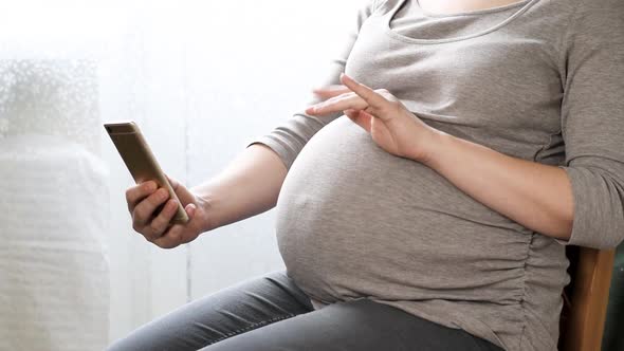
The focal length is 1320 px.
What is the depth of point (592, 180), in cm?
140.7
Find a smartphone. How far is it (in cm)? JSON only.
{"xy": [141, 160], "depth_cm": 149.7}
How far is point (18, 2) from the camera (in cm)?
209.7
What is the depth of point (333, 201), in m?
1.468
